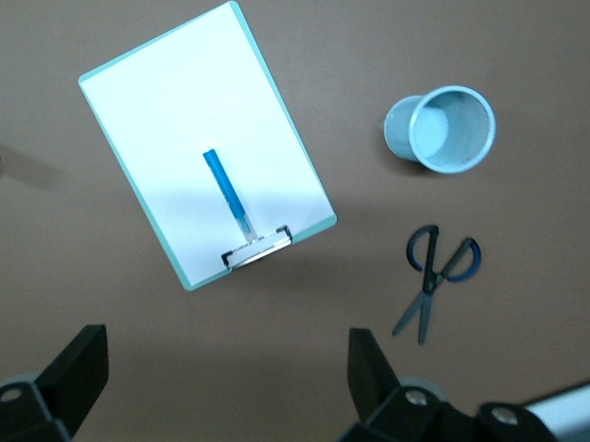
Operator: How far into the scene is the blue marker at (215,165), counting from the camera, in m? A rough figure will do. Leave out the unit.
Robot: 0.52
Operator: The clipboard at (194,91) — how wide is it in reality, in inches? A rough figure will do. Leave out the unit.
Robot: 9
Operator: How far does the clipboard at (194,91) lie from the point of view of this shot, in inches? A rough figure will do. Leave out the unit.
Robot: 20
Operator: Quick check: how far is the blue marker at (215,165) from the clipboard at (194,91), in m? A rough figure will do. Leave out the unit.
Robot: 0.10
